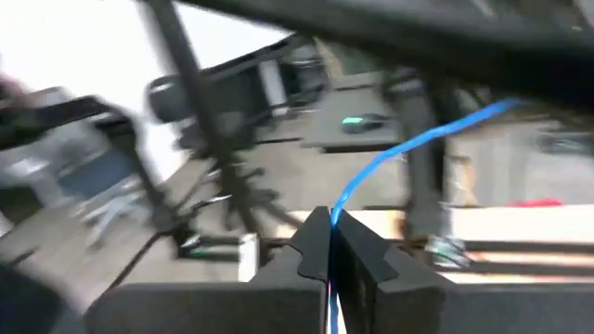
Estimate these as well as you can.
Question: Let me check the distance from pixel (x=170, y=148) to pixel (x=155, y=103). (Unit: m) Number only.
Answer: 0.92

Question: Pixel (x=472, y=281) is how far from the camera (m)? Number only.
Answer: 0.59

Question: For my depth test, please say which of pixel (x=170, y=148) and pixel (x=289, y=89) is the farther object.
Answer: pixel (x=289, y=89)

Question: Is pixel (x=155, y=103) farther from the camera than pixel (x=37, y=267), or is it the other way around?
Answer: pixel (x=37, y=267)

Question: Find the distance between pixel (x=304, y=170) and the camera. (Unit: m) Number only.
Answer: 2.50

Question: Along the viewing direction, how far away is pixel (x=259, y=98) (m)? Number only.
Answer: 3.04

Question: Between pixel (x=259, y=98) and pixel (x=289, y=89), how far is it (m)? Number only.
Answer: 0.54

